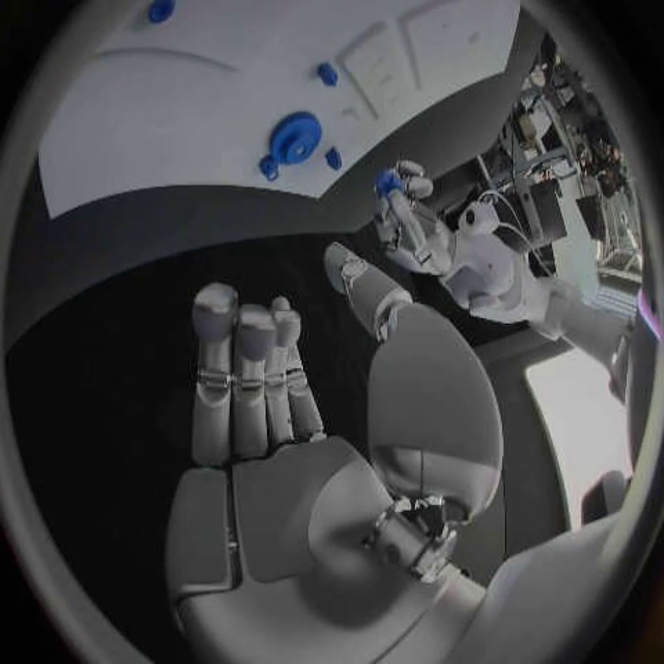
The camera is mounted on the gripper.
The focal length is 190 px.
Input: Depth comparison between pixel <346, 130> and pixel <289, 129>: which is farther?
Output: Pixel <346, 130>.
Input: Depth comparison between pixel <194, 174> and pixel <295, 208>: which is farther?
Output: Pixel <295, 208>.
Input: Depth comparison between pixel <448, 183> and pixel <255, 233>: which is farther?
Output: Pixel <448, 183>.
